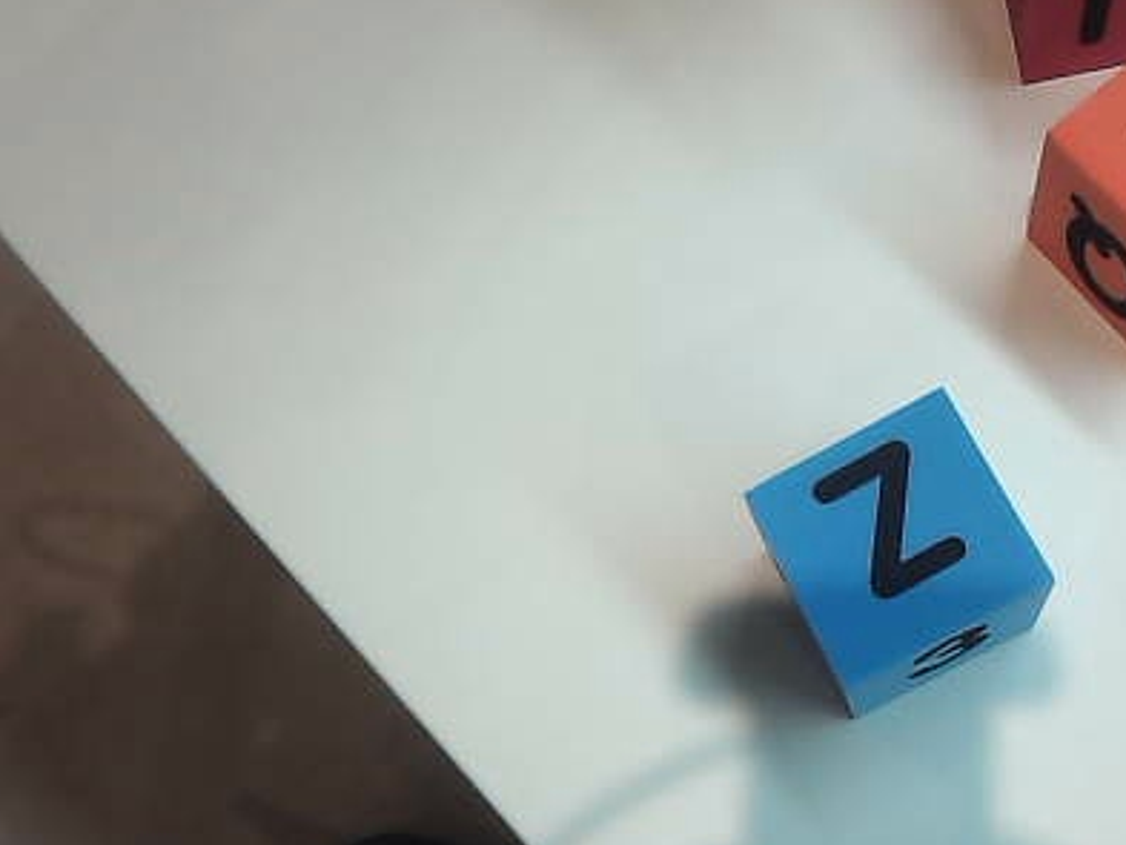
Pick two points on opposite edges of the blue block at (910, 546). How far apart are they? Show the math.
Real size ≈ 5.0 cm
Opposite edges: (798, 604), (1005, 498)
Apparent size = √((1005 − 798)² + (604 − 498)²) = 233 px
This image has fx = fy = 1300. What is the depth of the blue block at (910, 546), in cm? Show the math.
Distance from the camera = focal length × real size ÷ apparent size = 1300 × 5.0 ÷ 233 = 27.9 cm
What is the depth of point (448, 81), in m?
0.37
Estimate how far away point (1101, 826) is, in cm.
30.9
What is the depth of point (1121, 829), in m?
0.31
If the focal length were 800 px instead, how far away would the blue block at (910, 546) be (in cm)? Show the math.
Distance from the camera = focal length × real size ÷ apparent size = 800 × 5.0 ÷ 233 = 17.2 cm
